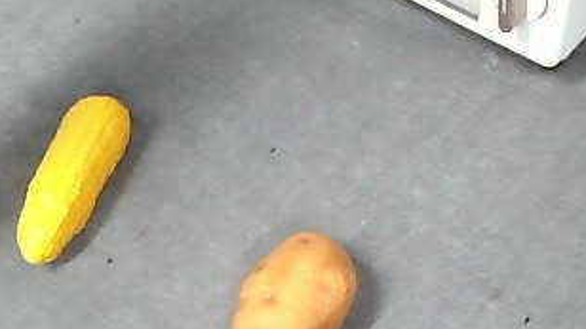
(1) To grab the yellow ribbed corn cob from the side while staying clear of the potato, approach from its right or left side, camera's view?
a) right
b) left
Solution: b)
(2) Splitting the image with a vertical line between the potato and the yellow ribbed corn cob, is the yellow ribbed corn cob in the left or right part?
a) right
b) left
Solution: b)
(3) If the image were displayed upside down on a monitor, which of the yellow ribbed corn cob or the potato would a viewer see further up the screen?
a) the potato
b) the yellow ribbed corn cob
Solution: a)
